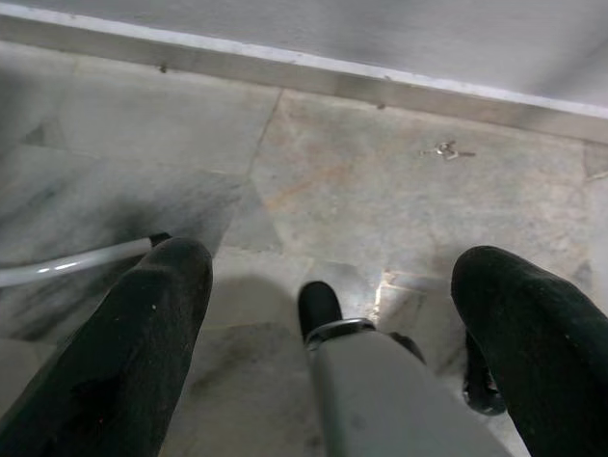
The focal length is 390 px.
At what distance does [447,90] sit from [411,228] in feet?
0.758

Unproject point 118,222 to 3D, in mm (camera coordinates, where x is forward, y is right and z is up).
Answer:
(654, -310, 10)

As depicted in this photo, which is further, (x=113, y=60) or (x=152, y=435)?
(x=113, y=60)

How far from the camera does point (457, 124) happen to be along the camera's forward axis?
692 mm

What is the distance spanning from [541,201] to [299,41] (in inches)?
19.54

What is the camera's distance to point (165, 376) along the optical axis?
7.1 centimetres

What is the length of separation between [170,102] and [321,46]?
0.917ft

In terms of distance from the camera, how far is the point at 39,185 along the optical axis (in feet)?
2.147

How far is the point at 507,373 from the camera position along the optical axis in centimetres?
7.9

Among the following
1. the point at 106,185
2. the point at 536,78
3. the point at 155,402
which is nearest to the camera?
the point at 155,402

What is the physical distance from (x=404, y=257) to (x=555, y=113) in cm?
34.2

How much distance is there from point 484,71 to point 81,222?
26.75 inches

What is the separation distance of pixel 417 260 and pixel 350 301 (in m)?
0.134

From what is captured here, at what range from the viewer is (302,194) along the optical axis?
0.668m

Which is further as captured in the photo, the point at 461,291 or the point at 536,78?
the point at 536,78

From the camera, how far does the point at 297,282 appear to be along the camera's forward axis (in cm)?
65.1

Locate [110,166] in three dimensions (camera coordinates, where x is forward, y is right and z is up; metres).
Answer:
(0.663, -0.328, 0.105)

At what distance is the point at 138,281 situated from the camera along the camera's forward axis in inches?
2.89

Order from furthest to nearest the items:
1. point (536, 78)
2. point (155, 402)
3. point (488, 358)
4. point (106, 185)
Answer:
point (106, 185), point (536, 78), point (488, 358), point (155, 402)

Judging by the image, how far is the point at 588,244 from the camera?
2.236ft

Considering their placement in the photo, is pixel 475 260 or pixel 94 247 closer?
pixel 475 260

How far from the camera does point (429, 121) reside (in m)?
0.690

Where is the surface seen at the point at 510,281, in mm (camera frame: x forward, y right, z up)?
(80, 43, -11)
